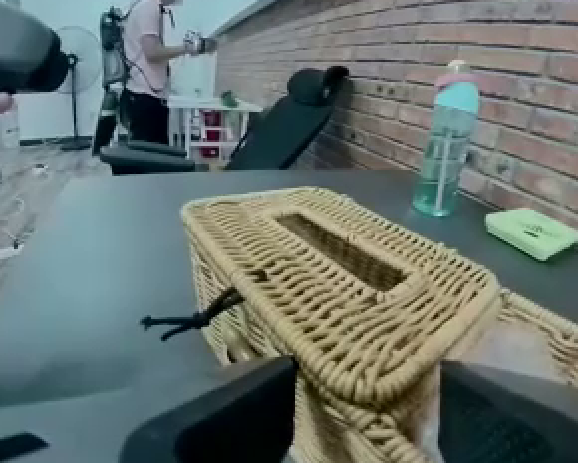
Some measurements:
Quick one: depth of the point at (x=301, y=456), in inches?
5.7 in
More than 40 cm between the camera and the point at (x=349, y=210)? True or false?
false
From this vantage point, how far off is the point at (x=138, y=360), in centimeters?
21.9 cm
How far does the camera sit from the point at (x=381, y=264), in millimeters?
175 mm
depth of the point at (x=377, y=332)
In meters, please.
0.122 m
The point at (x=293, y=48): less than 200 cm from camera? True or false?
true
